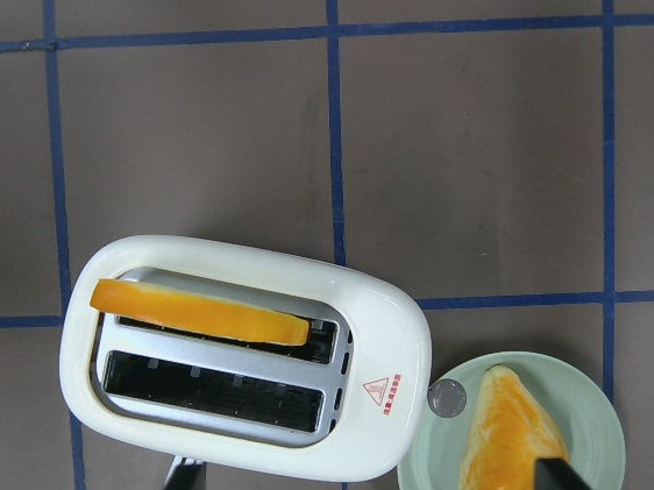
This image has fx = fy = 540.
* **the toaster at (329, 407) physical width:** 13.0 cm.
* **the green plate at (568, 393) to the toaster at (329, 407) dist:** 26.2 cm.
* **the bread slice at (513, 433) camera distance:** 44.3 cm.
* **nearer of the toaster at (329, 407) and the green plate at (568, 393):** The toaster.
